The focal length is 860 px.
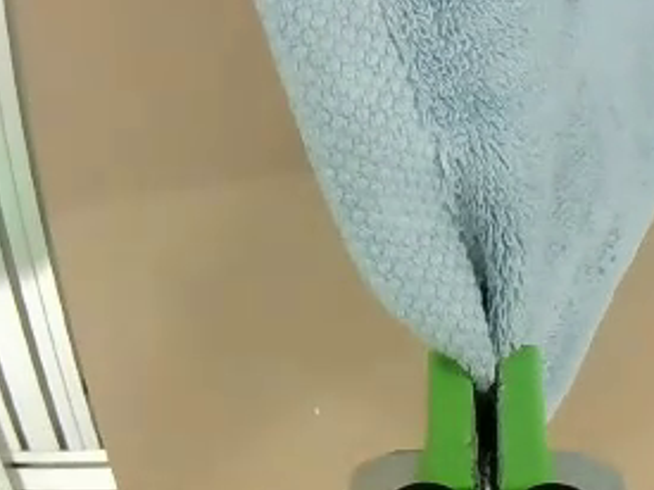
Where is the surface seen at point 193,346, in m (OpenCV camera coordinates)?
(-0.058, 0.044, 0.373)

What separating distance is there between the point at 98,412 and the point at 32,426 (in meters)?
0.214

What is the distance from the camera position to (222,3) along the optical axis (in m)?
0.297

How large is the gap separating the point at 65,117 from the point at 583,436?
0.288 meters

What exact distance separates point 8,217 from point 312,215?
0.770ft

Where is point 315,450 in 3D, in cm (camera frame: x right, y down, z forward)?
(-0.7, 9.9, 40.8)

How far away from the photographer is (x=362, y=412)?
1.304 feet

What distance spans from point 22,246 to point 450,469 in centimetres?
43.2

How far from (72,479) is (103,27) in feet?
1.327

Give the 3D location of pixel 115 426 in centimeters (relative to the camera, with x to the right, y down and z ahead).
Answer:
(-10.1, 8.6, 39.5)

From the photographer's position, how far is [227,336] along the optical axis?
14.60 inches

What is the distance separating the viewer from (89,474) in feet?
1.966

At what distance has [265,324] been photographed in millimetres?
368

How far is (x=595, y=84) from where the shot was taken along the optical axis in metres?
0.287

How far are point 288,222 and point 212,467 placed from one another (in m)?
0.141

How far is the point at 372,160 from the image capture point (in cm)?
13.5

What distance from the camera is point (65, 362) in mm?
545

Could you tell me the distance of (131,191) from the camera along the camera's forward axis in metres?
0.333
